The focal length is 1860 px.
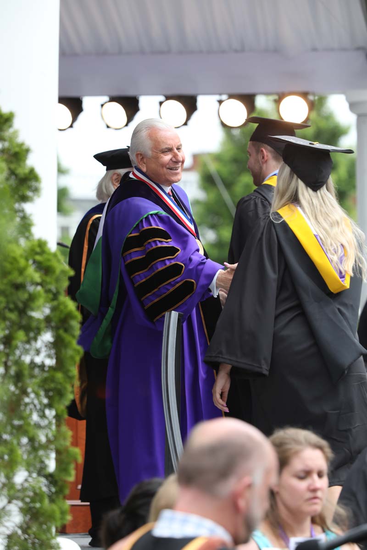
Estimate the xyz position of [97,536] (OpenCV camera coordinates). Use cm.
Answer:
(-46, 140, 993)

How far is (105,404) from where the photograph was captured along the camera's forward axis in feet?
35.1

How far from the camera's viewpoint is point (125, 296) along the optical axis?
382 inches

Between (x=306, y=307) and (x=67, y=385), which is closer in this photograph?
(x=67, y=385)

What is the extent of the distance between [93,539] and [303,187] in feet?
8.51

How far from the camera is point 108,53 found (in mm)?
17266

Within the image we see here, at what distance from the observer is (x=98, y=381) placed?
35.2 ft

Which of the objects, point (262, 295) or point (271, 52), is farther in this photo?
point (271, 52)

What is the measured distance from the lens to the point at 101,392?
10.7 meters

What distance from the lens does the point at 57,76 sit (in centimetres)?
732

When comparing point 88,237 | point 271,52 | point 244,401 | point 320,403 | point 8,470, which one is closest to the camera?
point 8,470

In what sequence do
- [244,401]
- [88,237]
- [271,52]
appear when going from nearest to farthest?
[244,401] → [88,237] → [271,52]

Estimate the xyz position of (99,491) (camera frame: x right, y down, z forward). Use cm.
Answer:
(-47, 122, 1043)

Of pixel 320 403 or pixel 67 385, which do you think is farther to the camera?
pixel 320 403

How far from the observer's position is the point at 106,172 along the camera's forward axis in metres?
12.0

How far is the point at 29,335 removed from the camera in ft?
17.1

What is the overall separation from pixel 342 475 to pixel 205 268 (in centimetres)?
158

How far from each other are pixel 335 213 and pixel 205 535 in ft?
16.4

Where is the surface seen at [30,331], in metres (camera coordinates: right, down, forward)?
(-0.43, 0.16, 5.20)

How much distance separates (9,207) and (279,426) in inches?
123

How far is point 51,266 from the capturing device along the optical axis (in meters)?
5.18

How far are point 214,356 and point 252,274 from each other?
0.45m

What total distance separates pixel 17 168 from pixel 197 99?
11784 millimetres
